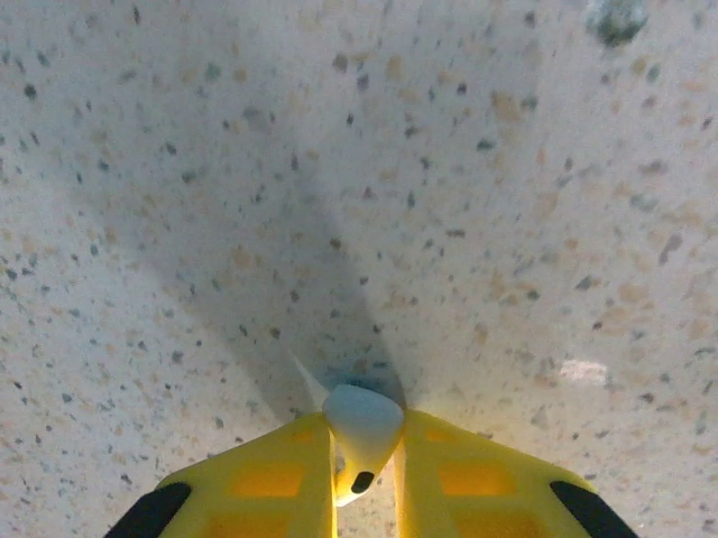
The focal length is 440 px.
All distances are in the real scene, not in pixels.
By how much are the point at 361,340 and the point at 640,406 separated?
0.178 ft

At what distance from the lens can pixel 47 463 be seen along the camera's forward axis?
0.116 meters

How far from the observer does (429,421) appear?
8.4cm

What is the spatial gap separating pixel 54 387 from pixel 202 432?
38mm

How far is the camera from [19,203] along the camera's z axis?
88 millimetres

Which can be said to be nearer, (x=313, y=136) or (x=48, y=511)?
(x=313, y=136)

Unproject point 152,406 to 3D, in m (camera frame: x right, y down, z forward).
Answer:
(-0.049, 0.031, 0.102)

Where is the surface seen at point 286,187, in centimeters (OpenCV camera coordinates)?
(-1.3, -1.5, 7.8)

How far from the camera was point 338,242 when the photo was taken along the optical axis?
0.263 ft

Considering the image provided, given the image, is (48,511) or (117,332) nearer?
(117,332)

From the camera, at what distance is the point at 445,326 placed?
83 millimetres

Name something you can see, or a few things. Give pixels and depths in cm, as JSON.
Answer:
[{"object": "table", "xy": [337, 168], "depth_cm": 7.5}]

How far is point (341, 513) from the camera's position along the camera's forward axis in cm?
10.5

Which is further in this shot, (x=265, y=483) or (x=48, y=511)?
(x=48, y=511)

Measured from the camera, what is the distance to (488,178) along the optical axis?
7.2 centimetres

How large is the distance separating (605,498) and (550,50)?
0.088 metres

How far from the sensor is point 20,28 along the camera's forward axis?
75 mm

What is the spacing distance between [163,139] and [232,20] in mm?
24
